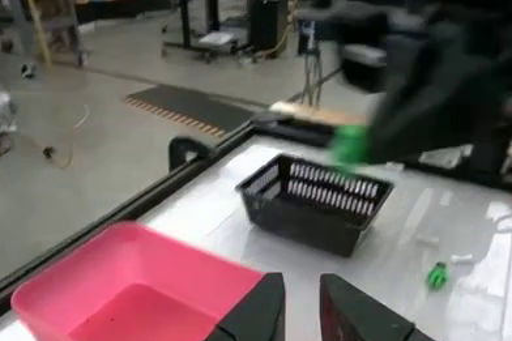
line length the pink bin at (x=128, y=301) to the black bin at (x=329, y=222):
0.213 m
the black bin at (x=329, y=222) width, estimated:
0.164 m
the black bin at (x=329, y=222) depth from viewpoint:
0.436 m
